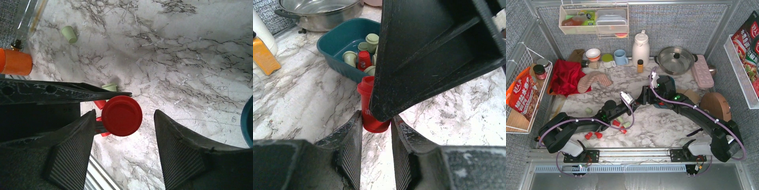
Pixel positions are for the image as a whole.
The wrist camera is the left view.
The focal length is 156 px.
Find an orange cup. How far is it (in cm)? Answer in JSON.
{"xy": [13, 61], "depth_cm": 49.9}
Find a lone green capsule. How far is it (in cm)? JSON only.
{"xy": [69, 34], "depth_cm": 40.8}
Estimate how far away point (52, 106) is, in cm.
17.2
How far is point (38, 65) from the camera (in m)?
0.533
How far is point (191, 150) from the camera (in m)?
0.063
